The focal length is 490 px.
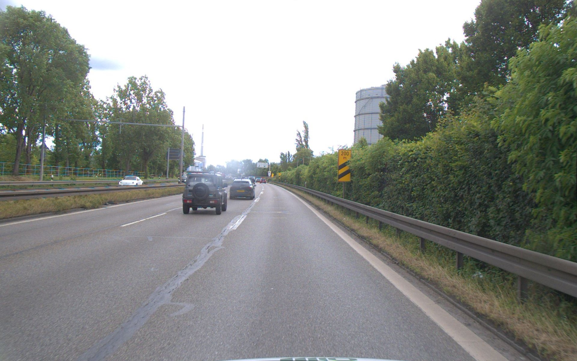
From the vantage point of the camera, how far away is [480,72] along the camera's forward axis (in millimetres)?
18490

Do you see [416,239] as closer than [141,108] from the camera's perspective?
Yes

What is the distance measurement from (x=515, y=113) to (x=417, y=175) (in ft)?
21.1

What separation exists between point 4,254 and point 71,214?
9.98 m

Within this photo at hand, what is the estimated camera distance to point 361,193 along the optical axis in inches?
798

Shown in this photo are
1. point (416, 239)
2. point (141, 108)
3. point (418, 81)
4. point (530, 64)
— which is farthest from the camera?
point (141, 108)

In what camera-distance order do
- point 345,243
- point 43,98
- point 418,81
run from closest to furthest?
point 345,243, point 418,81, point 43,98

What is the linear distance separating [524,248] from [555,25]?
269cm

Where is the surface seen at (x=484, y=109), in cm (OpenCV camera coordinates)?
(311, -106, 790)

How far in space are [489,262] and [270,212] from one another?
16716 mm

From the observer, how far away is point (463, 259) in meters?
8.85

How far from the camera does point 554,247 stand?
5958 mm

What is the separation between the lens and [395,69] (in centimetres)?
3095

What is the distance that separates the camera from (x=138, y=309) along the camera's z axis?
5.75 m

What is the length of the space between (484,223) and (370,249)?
302 cm

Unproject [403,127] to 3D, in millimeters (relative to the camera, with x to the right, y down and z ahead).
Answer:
(6704, -2923, 29620)

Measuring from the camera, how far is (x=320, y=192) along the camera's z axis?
33.0 meters

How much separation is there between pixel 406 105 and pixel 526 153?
24.2m

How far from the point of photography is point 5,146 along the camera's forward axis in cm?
6035

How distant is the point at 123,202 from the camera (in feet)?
87.3

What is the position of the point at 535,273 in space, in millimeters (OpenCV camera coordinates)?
(2659, 1001, 5320)

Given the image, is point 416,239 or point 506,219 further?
point 416,239

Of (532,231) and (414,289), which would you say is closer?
(532,231)
